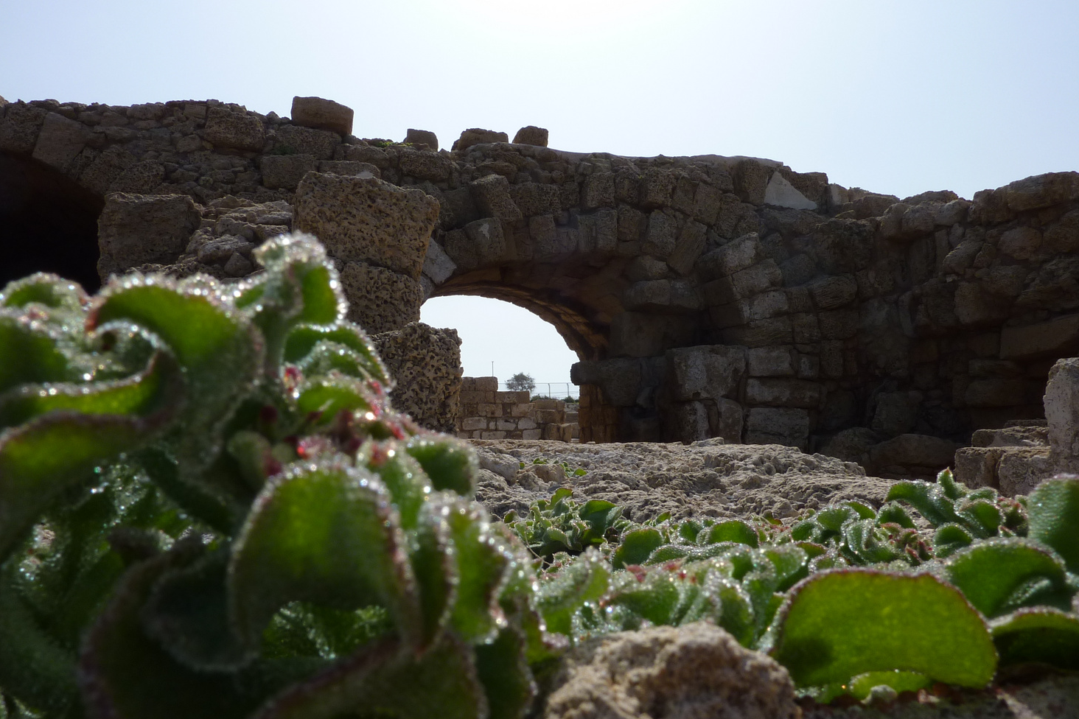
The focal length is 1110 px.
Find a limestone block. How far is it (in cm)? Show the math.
Pixel: (367, 219)
Edge pixels: (294, 197), (429, 240)
Size in pixels = sqrt((429 - 294)**2 + (240 - 197)**2) = 142 px
Actual size ~ 49.2 cm
Depth = focal length * actual size / size in pixels = 1110 * 49.2 / 142 = 384.6 cm
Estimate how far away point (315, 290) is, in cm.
137.1
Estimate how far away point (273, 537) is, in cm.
123.1
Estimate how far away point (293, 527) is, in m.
1.232
